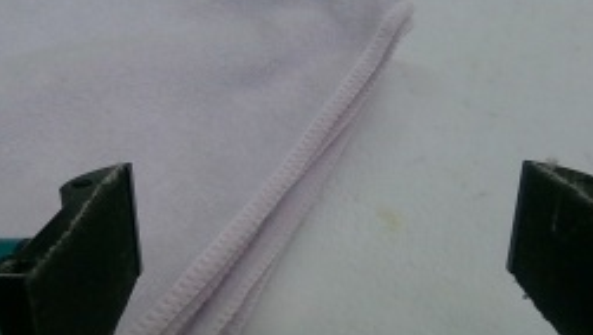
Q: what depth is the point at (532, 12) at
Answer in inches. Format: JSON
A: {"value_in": 11.0}
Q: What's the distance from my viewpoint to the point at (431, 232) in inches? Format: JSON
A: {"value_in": 7.2}
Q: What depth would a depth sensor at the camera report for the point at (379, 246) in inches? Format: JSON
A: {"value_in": 7.0}
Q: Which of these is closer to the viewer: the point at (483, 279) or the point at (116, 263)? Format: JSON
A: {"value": "point at (116, 263)"}
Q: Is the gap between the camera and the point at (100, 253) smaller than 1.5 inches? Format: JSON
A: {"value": false}
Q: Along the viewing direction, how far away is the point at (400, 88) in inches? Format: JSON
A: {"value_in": 9.3}
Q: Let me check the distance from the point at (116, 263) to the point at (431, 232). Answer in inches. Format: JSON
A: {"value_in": 4.9}
